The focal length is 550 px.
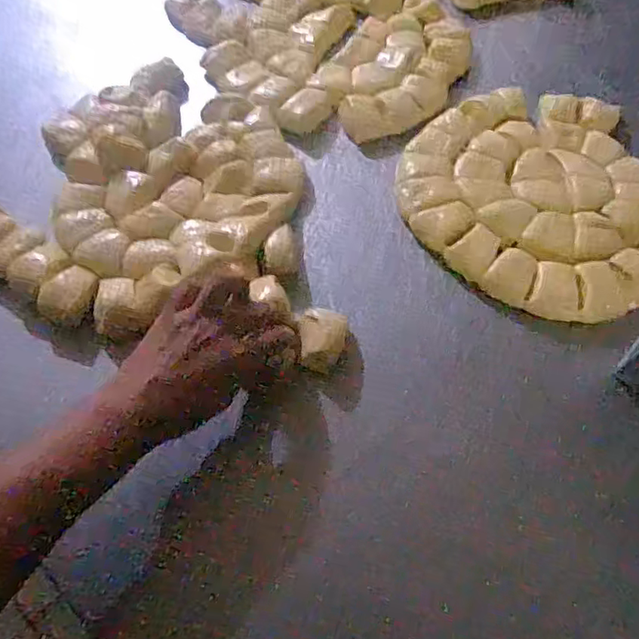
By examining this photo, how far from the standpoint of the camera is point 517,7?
2.170 ft

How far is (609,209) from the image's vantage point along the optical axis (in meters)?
0.492

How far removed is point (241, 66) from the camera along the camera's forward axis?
0.606m

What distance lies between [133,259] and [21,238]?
95 millimetres

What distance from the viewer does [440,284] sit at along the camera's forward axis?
485 mm

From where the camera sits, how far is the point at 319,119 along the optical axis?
579mm

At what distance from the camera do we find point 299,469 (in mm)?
417

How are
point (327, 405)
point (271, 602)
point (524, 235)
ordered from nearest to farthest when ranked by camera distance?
1. point (271, 602)
2. point (327, 405)
3. point (524, 235)

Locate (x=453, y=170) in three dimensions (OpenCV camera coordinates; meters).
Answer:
(0.130, -0.143, 0.525)

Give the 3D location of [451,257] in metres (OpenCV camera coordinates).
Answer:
(0.118, -0.055, 0.485)

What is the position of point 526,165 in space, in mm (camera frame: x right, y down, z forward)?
(201, -150, 524)

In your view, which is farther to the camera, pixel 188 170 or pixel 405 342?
pixel 188 170

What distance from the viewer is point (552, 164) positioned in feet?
1.714

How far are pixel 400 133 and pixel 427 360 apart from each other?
9.97 inches

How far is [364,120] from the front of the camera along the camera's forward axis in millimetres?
567

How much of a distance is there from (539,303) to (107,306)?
1.188 ft

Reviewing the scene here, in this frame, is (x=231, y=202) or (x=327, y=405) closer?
(x=327, y=405)

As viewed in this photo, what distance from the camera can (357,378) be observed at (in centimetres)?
44.8

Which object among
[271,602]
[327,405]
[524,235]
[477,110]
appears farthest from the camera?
[477,110]

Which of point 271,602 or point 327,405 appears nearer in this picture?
point 271,602

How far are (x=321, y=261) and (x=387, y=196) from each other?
0.321 ft

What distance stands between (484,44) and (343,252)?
1.117ft

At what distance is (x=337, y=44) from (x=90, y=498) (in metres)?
0.528
